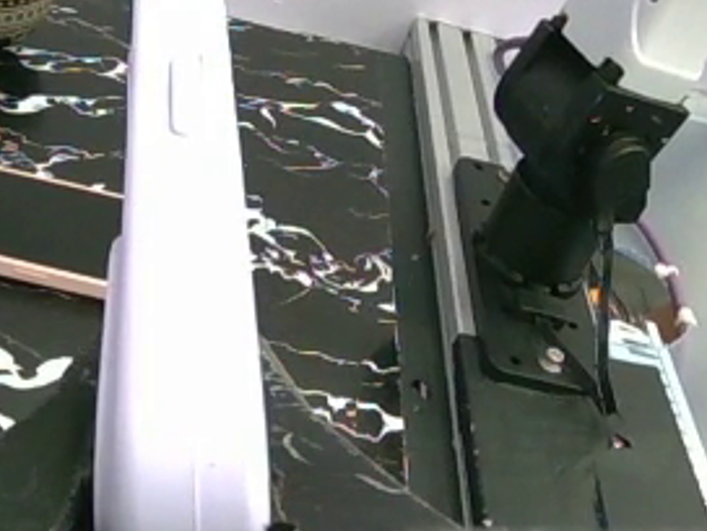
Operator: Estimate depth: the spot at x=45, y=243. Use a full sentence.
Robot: The estimated depth of the spot at x=45, y=243 from the camera is 0.508 m.
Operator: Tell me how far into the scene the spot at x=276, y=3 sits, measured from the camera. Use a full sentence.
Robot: As far as I can tell, the spot at x=276, y=3 is 0.855 m from the camera.
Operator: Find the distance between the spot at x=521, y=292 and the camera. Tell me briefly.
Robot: The scene depth at the spot at x=521, y=292 is 0.602 m.
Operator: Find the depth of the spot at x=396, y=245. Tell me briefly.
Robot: The spot at x=396, y=245 sits 0.639 m from the camera.
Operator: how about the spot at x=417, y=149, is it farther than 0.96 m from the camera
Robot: no
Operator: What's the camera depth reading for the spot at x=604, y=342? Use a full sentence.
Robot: Measured from the camera, the spot at x=604, y=342 is 0.587 m away.
